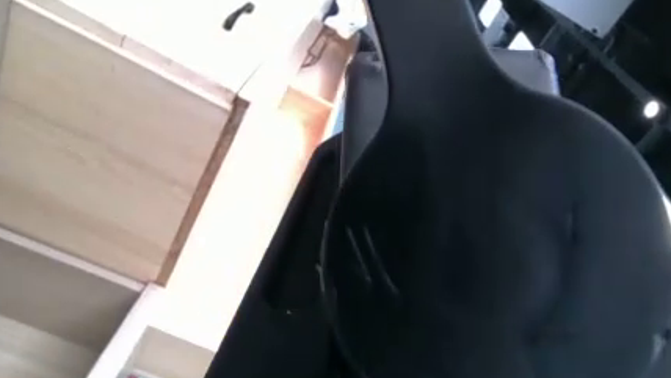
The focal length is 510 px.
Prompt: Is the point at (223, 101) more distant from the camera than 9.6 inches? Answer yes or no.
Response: Yes

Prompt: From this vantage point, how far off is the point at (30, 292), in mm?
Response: Approx. 713 millimeters

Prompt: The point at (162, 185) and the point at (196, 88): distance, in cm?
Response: Approx. 13.7 centimeters

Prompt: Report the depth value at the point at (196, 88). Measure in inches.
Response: Approx. 23.1 inches

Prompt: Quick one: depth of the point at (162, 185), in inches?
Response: Approx. 25.6 inches

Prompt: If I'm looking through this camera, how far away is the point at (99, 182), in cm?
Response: Approx. 65.7 centimeters

